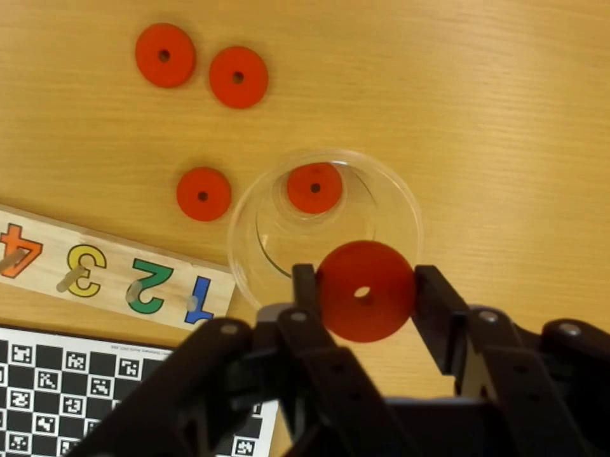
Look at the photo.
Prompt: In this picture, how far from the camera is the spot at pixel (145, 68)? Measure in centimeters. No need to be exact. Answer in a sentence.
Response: In camera coordinates, the spot at pixel (145, 68) has a depth of 28 cm.

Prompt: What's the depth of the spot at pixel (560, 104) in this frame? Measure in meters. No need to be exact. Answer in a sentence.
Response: The camera sees the spot at pixel (560, 104) at a depth of 0.31 m.

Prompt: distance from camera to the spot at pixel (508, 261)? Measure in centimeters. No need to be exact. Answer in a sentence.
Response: The spot at pixel (508, 261) is at a depth of 35 cm.

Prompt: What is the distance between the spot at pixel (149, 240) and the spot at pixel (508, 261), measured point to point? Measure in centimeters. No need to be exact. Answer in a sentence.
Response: The estimated distance from the spot at pixel (508, 261) to the spot at pixel (149, 240) is 26 cm.

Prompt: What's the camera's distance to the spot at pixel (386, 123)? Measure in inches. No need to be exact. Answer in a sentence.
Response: The distance between the lens and the spot at pixel (386, 123) is 12 in.

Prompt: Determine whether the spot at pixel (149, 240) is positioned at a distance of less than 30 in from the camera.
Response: Yes

